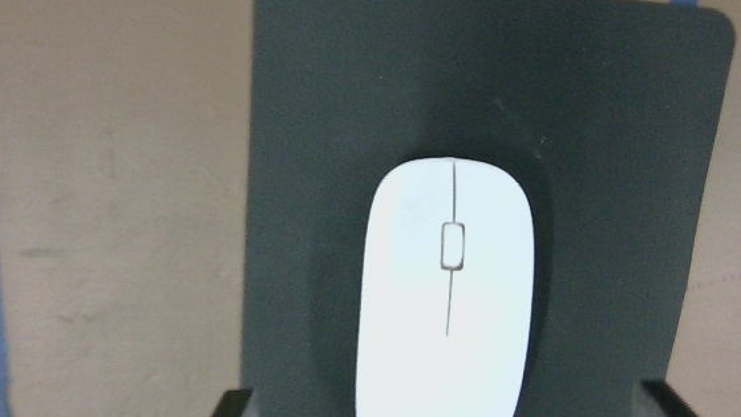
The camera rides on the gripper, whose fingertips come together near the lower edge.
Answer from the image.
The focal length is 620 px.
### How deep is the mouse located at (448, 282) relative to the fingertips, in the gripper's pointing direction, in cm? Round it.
Approx. 4 cm.

